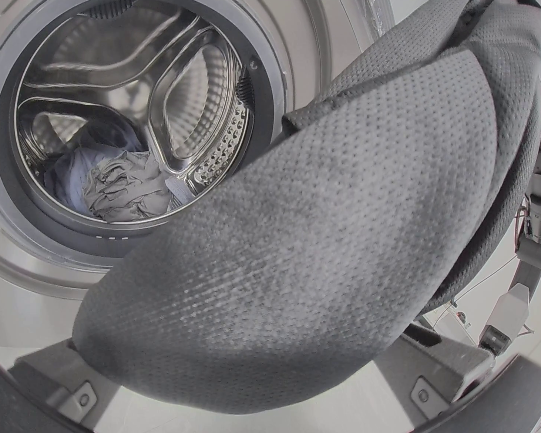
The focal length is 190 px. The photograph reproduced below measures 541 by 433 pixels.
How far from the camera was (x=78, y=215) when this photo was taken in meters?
0.19

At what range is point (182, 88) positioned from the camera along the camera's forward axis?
1.144ft

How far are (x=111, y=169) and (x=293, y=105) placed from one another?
12.36 inches

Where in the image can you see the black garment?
(309, 235)

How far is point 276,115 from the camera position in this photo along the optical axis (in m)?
0.21

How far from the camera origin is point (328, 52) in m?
0.18

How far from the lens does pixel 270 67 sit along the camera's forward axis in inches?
6.18

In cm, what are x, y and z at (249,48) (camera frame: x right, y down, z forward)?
(-1.5, -15.2, 13.6)

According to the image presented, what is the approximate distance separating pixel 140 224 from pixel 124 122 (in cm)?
24.0

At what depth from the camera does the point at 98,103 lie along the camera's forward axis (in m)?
0.25

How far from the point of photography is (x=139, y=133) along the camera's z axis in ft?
1.16

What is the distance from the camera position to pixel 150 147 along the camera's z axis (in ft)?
1.29

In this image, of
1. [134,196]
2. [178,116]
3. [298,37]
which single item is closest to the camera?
[298,37]

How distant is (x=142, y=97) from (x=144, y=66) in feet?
0.21

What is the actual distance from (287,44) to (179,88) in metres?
0.31

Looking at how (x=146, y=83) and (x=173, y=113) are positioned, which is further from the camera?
(x=173, y=113)

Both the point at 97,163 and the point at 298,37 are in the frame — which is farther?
the point at 97,163

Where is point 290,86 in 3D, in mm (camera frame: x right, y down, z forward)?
(26, -148, 193)
